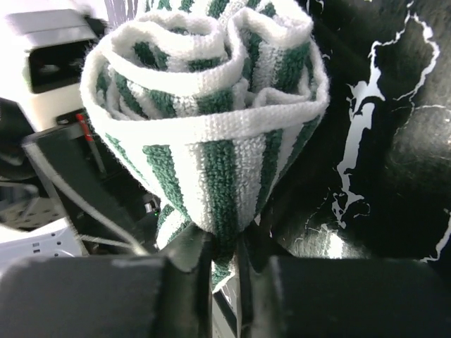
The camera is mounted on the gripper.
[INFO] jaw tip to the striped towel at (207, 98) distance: 9 centimeters
